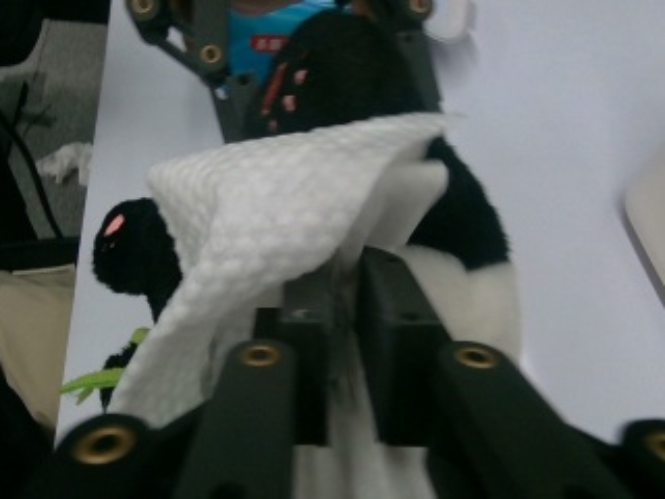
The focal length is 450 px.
Operator: Not the pixel distance, the real one: how far is the surface at (x=520, y=233) from the white paper towel located at (x=271, y=227)?
a) 0.143 m b) 0.087 m c) 0.380 m d) 0.233 m
Robot: d) 0.233 m
Operator: How far does the surface at (x=661, y=94) lie from the point of view of this shot?
a) 0.631 m b) 0.358 m c) 1.111 m
Robot: b) 0.358 m
Operator: Say how far the surface at (x=75, y=360) is from the surface at (x=547, y=348).
a) 0.539 m b) 1.183 m c) 0.112 m d) 0.246 m
Robot: d) 0.246 m
